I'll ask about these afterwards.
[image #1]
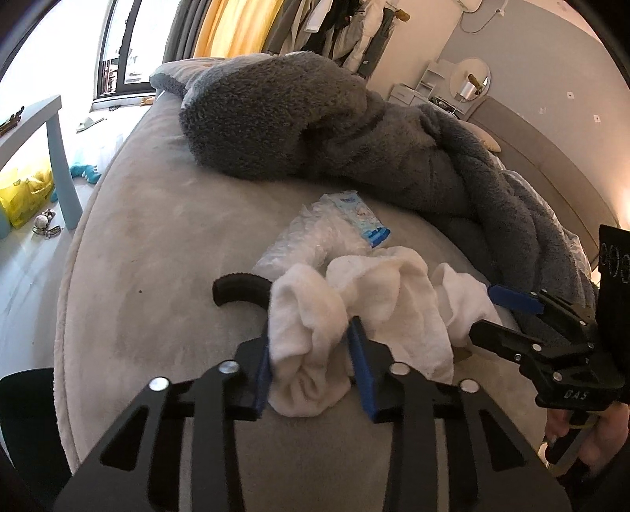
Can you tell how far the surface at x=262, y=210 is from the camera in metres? about 0.198 m
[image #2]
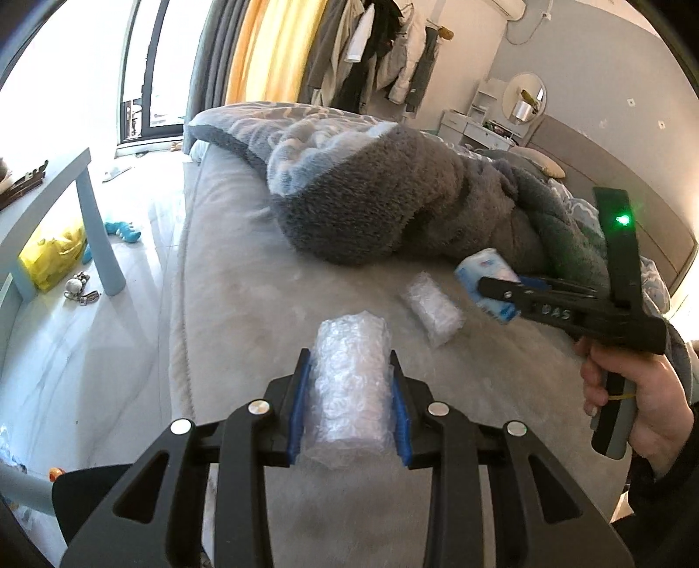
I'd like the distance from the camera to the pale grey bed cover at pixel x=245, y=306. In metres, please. about 0.191 m
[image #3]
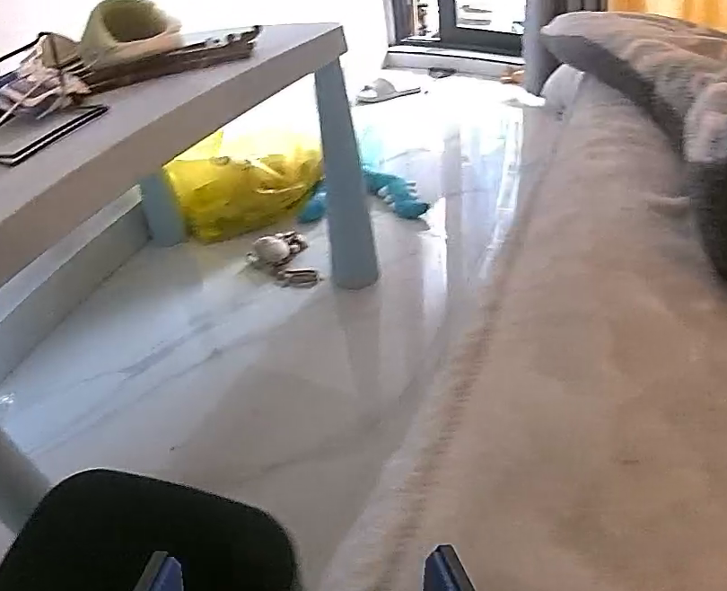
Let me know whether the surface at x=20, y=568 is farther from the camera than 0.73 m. no
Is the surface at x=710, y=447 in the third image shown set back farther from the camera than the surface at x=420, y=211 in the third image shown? no
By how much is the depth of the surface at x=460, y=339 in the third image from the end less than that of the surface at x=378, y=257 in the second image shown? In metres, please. 0.132 m
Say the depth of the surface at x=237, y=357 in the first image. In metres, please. about 0.085 m
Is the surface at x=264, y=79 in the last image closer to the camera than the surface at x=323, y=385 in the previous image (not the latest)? no
